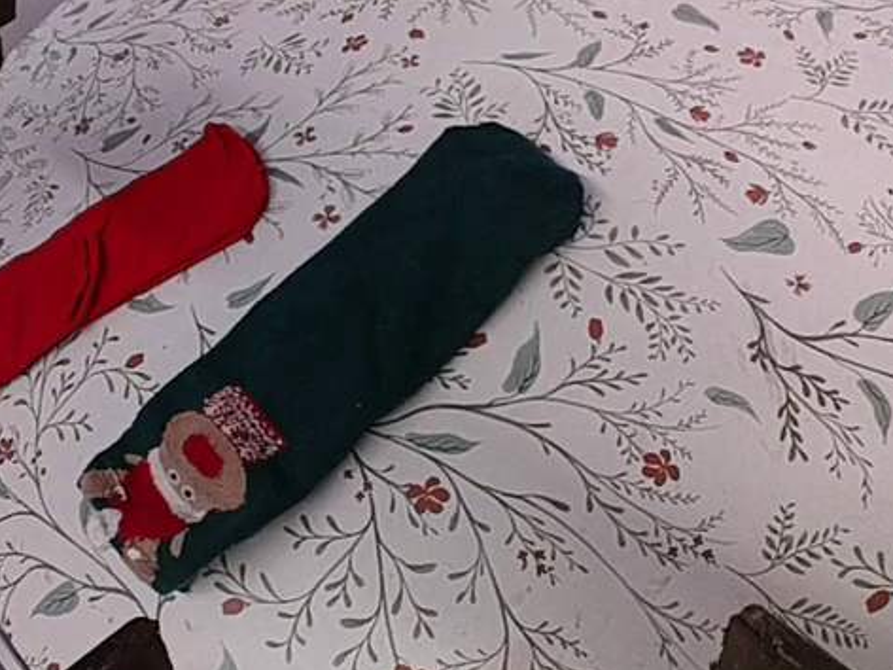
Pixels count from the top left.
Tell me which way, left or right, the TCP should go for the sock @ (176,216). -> left
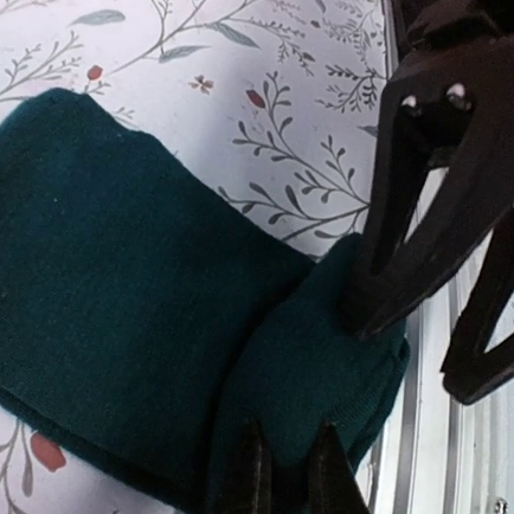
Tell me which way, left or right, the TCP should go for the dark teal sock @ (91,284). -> left
